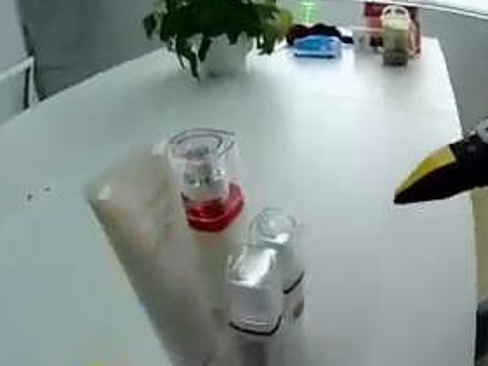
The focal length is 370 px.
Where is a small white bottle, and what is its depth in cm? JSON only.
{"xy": [254, 287], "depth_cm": 18.1}
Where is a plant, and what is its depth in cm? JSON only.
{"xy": [231, 6], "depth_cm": 77.4}
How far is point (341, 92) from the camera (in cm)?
76.5
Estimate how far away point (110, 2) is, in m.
2.457
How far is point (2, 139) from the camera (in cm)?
79.1
